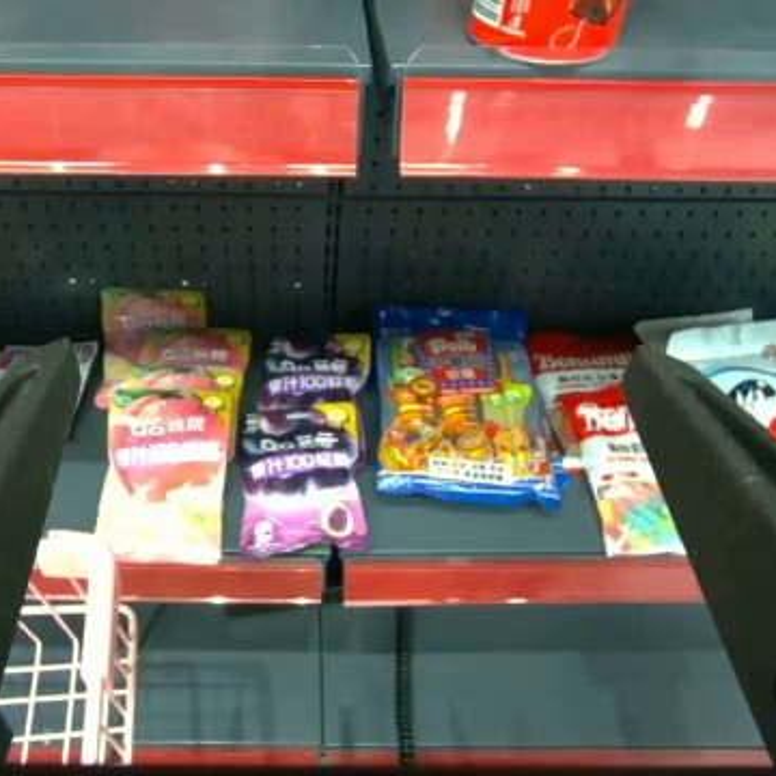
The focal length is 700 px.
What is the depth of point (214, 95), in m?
0.29
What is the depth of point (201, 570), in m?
0.59
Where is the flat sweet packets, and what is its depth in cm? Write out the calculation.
Position in the image: (305, 440)
Endpoints: (243, 481), (353, 476)
Span in the image = sqrt((353 - 243)^2 + (481 - 476)^2) = 110 px
Real span: about 9.8 cm
Distance from the camera = focal length * real span / span in the image = 700 * 9.8 / 110 = 62.4 cm
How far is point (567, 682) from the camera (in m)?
0.93
